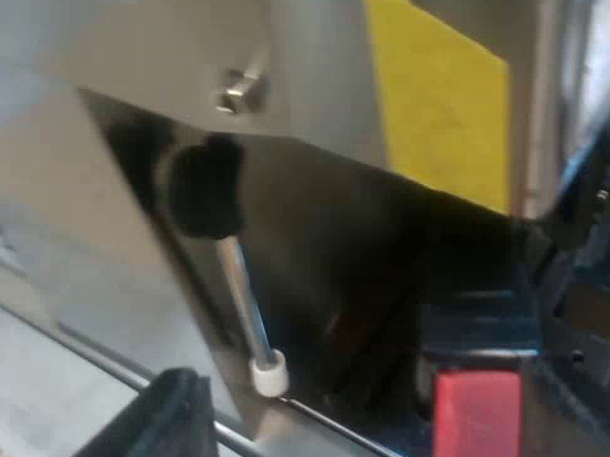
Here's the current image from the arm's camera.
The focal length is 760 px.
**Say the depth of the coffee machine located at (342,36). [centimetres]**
14.3 centimetres

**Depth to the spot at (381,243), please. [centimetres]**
36.0 centimetres

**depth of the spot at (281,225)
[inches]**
10.9 inches

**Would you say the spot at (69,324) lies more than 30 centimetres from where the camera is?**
Yes

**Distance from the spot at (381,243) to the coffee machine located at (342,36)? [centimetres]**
22.2 centimetres

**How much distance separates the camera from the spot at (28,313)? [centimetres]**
38.2 centimetres

